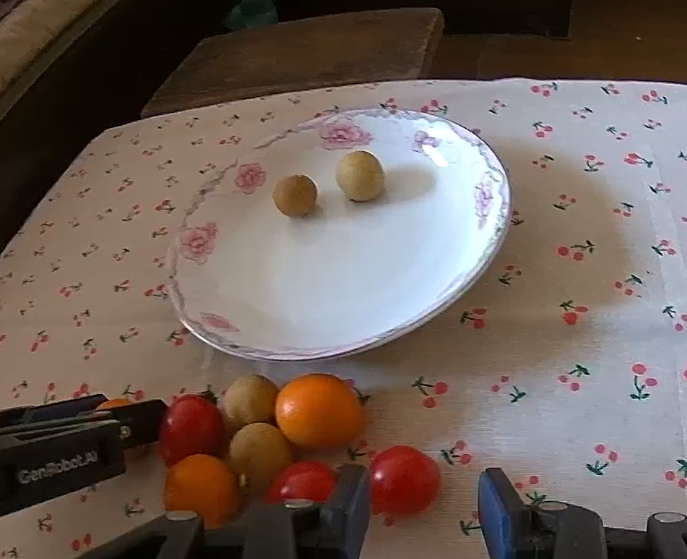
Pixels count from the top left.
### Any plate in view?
yes

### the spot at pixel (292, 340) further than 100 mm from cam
yes

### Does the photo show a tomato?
yes

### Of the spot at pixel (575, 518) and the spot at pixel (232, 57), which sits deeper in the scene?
spot at pixel (232, 57)

